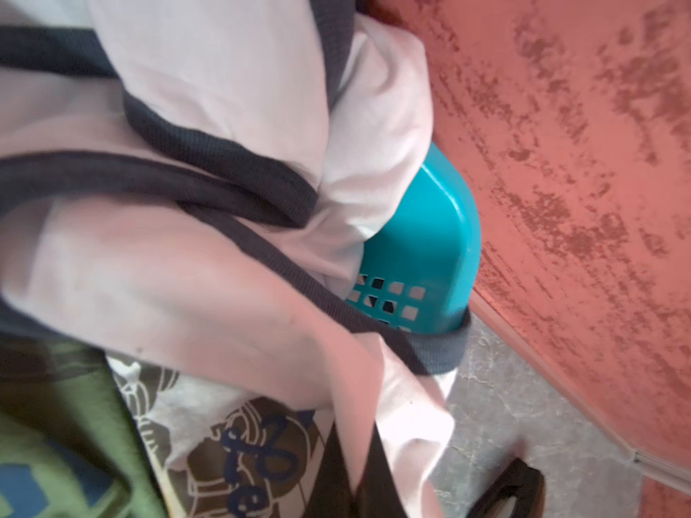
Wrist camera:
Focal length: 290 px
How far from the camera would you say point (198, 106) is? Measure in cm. 10.1 centimetres
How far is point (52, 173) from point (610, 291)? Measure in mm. 314 millimetres
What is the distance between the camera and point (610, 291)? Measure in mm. 214 millimetres
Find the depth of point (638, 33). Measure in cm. 9.5 centimetres
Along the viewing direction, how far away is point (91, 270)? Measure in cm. 8.2 centimetres
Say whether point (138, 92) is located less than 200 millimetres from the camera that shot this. yep
